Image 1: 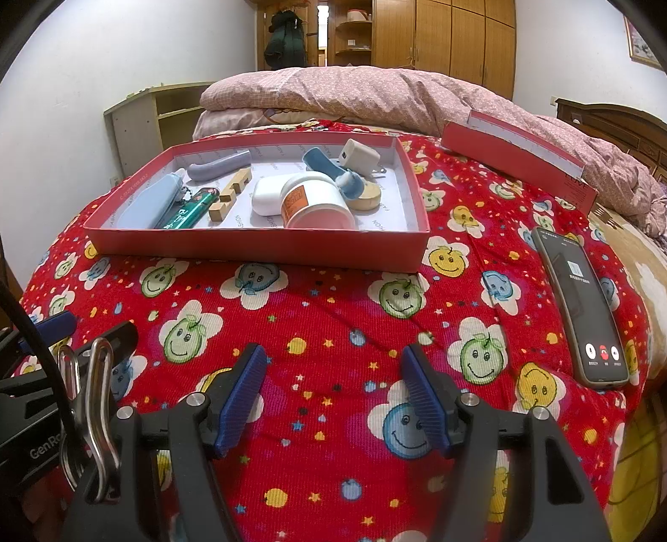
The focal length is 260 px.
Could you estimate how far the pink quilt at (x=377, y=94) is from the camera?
62.5 centimeters
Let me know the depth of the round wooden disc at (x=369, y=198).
19.3 centimeters
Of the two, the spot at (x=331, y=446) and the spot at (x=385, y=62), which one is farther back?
the spot at (x=385, y=62)
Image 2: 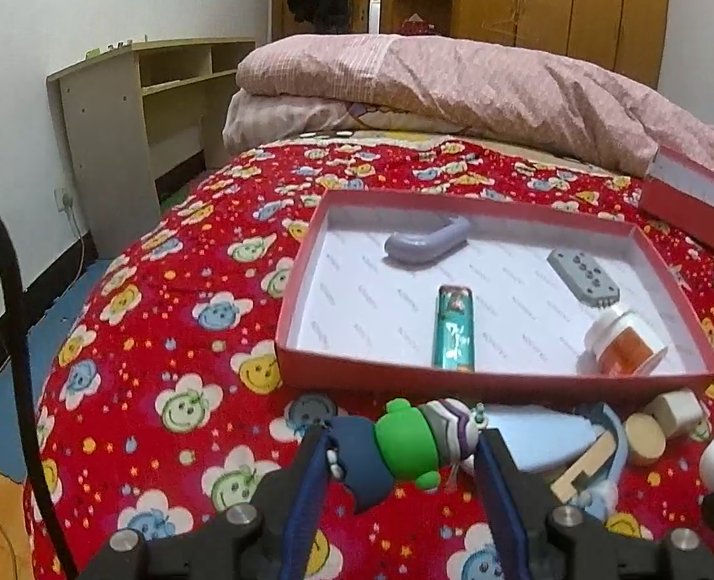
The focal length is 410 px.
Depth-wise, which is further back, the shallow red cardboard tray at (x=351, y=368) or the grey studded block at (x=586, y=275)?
the grey studded block
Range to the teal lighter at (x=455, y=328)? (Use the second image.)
23.6 centimeters
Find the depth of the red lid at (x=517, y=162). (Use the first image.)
29.8 centimeters
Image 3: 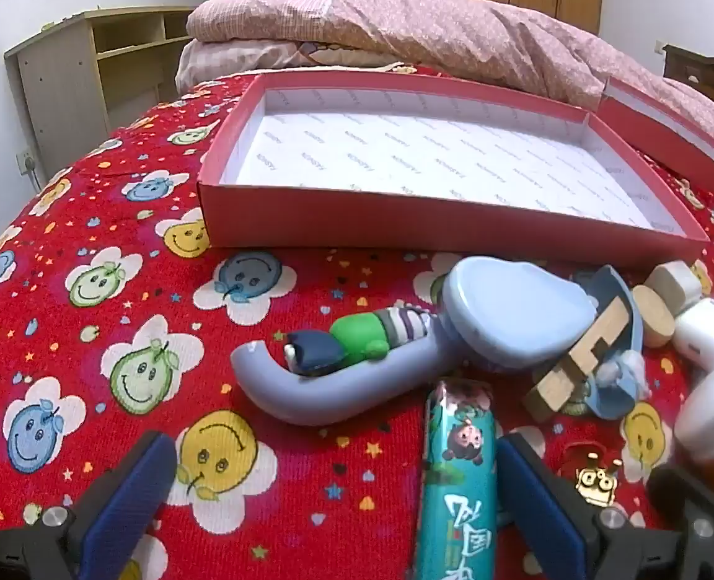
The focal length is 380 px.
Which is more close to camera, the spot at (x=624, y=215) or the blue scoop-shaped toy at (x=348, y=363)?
the blue scoop-shaped toy at (x=348, y=363)
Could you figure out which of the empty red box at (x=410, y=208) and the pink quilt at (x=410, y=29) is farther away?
the pink quilt
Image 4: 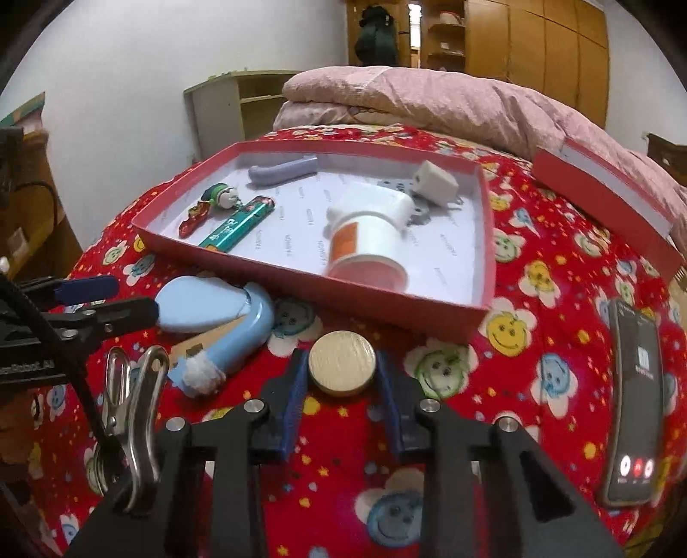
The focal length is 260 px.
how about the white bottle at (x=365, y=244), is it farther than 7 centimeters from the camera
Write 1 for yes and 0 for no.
1
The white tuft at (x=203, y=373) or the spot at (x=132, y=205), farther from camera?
the spot at (x=132, y=205)
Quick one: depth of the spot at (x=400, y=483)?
8.8 centimeters
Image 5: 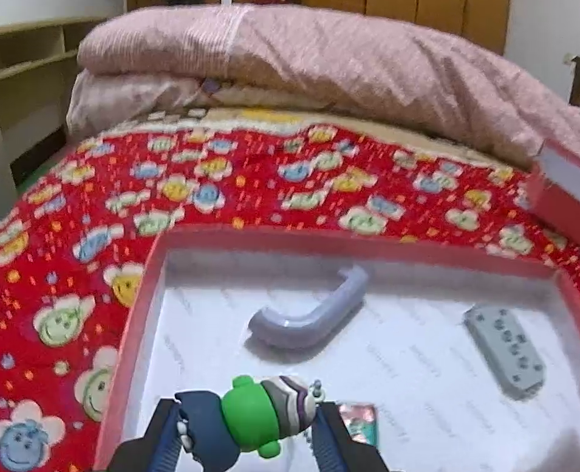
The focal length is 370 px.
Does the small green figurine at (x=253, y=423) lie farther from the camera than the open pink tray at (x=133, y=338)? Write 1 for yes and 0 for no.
0
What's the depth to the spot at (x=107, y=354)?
16.1 centimeters
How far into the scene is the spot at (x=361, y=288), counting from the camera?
20.5 centimeters
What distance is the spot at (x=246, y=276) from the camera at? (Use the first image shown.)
15.4 centimeters
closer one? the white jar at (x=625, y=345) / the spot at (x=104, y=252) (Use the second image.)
the white jar at (x=625, y=345)
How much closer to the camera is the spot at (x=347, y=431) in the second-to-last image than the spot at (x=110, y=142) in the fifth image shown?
34.3 centimeters
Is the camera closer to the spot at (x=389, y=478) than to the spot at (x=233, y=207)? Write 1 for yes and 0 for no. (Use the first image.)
1
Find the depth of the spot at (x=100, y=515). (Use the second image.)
15.4 centimeters
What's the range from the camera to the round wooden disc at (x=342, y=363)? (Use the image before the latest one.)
11.6 centimeters
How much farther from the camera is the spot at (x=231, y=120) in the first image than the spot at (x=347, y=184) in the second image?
24.7 centimeters
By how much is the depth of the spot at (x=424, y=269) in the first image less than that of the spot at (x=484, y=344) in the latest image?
3.5 centimeters
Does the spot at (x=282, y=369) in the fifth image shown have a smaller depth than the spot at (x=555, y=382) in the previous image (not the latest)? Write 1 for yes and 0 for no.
0
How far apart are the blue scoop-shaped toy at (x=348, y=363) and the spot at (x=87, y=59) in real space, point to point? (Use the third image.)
135.0 centimeters
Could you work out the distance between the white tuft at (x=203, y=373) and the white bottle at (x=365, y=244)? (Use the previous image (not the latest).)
9.5 centimeters
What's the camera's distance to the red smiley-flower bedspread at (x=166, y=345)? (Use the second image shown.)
24.3 centimeters
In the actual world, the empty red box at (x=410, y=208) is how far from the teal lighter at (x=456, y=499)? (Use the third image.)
10.2 centimeters
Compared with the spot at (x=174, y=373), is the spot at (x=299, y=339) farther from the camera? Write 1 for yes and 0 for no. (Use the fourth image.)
1
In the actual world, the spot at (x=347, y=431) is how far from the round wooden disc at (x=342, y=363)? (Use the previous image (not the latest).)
3.1 centimeters
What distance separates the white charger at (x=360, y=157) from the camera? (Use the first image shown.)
22.4 centimeters
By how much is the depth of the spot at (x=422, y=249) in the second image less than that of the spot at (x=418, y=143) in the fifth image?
31.4 centimeters
